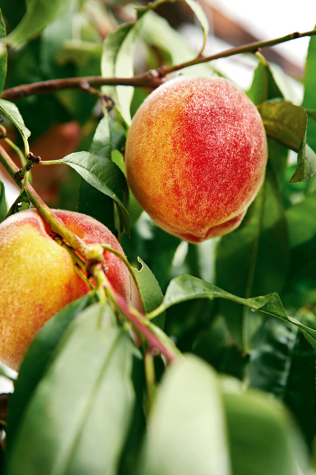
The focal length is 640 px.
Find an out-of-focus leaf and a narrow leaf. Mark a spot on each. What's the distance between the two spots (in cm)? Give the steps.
Out-of-focus leaf: at (254, 255), depth ≈ 37.4 cm
Narrow leaf: at (39, 363), depth ≈ 23.4 cm
Difference across the image ≈ 10.7 cm
Depth difference = 37.4 - 23.4 = 14.0 cm
Total distance = sqrt(difference across the image^2 + depth difference^2) = sqrt(10.7^2 + 14.0^2) = 17.6 cm
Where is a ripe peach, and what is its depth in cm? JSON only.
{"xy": [196, 156], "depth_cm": 28.6}
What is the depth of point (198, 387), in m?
0.194
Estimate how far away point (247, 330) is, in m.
0.381
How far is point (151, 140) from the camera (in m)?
0.292
